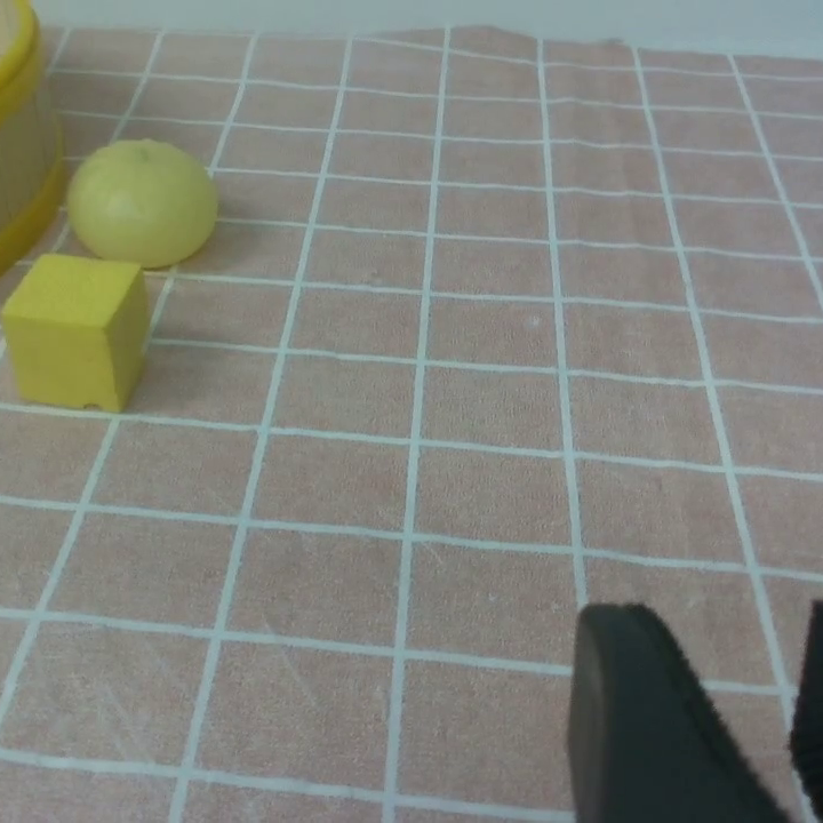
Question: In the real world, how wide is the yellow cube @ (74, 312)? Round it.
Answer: I'd put it at 4 centimetres.

